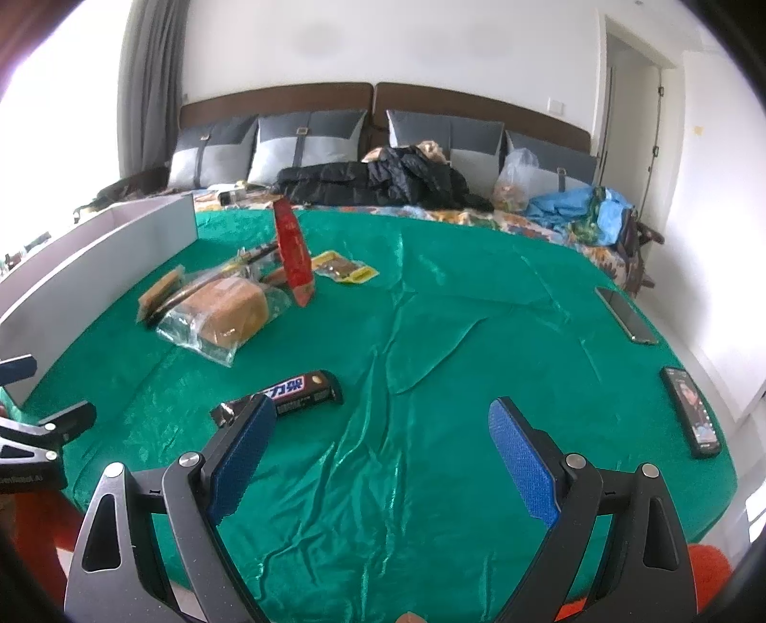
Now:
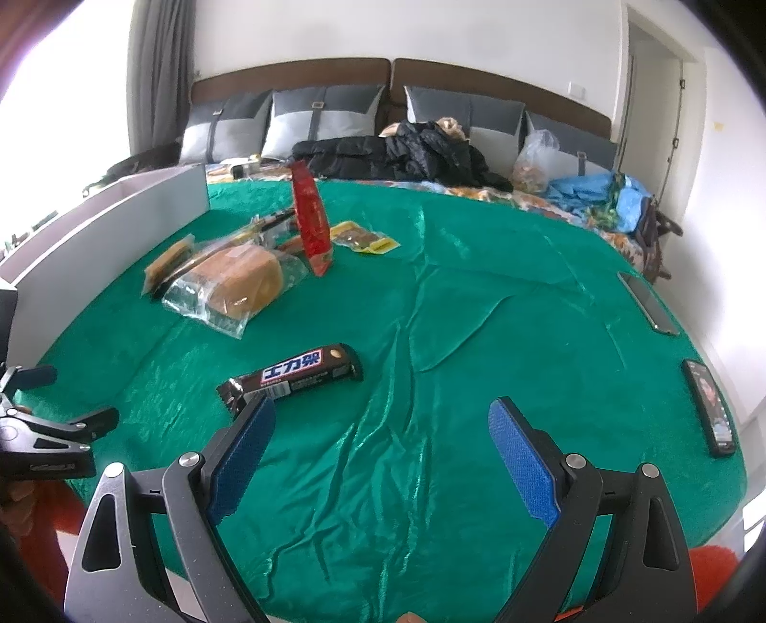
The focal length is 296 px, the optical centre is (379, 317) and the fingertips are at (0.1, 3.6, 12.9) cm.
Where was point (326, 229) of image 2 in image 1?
[308, 262]
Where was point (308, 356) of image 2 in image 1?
[292, 382]
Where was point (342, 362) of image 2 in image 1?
[322, 387]
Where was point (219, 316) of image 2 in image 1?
[210, 346]
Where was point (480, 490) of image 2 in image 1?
[453, 500]
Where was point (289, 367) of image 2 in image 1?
[275, 392]
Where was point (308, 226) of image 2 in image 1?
[290, 260]
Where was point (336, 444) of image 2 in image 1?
[319, 460]
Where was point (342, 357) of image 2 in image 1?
[322, 383]
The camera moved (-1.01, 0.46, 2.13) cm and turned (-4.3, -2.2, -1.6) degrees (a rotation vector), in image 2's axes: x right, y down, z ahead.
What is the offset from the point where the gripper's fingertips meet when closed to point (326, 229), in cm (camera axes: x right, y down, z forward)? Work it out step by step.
Match in image 1: (308, 262)
Lens distortion: small
Without the rotation = (308, 262) rotated by (4.3, 2.2, 1.6) degrees = (321, 237)
Shift in y = 237 - 229 = 8 px, too small to triangulate
Depth by eye: about 31.3 cm
Right of the camera: about -5.8 cm
Down from the camera: about -9.6 cm
Offset = (right, down, depth) - fingertips = (-5.8, -9.6, 31.3) - (0.1, 3.6, 12.9) = (-5.9, -13.2, 18.4) cm
Between the fingers? no
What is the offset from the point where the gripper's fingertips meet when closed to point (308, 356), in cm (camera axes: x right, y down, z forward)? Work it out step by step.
Match in image 1: (292, 382)
Lens distortion: small
Without the rotation = (292, 382) rotated by (4.3, 2.2, 1.6) degrees = (304, 356)
Shift in x = 304 - 308 = -4 px, too small to triangulate
Depth by eye: about 21.2 cm
Right of the camera = (x - centre x) * depth / focal length = (308 - 379) * 21.2 / 296 = -5.1 cm
Down from the camera = (y - centre y) * depth / focal length = (356 - 317) * 21.2 / 296 = 2.8 cm
Offset = (right, down, depth) - fingertips = (-5.1, 2.8, 21.2) - (0.1, 3.6, 12.9) = (-5.2, -0.8, 8.3) cm
Between the fingers? no
